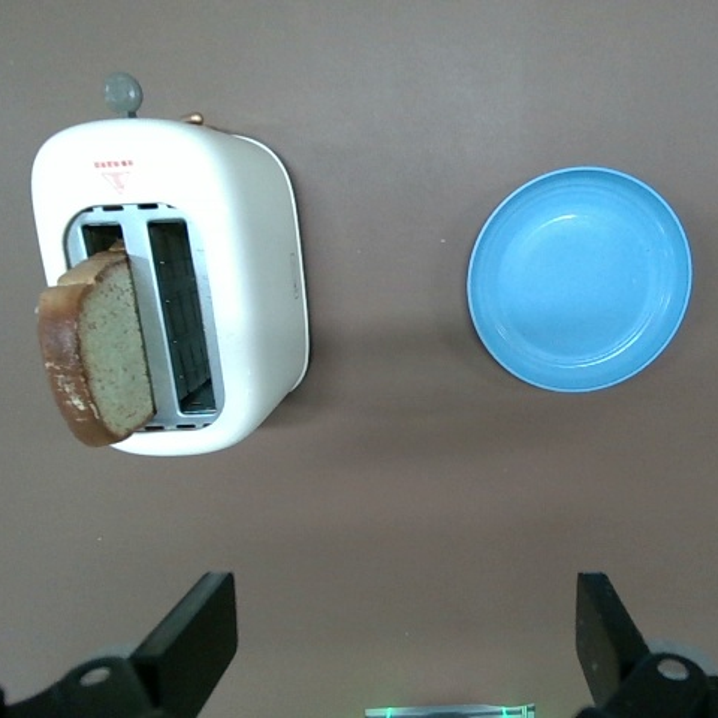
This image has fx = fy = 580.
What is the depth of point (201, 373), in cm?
42.5
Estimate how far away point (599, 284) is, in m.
0.527
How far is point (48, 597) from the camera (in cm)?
61.3
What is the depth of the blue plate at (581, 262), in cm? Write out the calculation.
Physical size: about 19.8 cm
Edge pixels: (498, 360), (661, 197)
Size in the image = sqrt((661 - 498)^2 + (360 - 197)^2) = 231 px
Distance from the camera = focal length * physical size / size in the image = 580 * 19.8 / 231 = 49.7 cm
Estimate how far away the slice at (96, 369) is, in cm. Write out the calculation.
Physical size: about 10.5 cm
Edge pixels: (78, 265), (109, 444)
Size in the image = sqrt((109 - 78)^2 + (444 - 265)^2) = 182 px
Distance from the camera = focal length * physical size / size in the image = 580 * 10.5 / 182 = 33.5 cm
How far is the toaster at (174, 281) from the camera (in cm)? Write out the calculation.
Physical size: about 21.5 cm
Edge pixels: (152, 119), (199, 452)
Size in the image = sqrt((199 - 152)^2 + (452 - 119)^2) = 336 px
Distance from the camera = focal length * physical size / size in the image = 580 * 21.5 / 336 = 37.1 cm
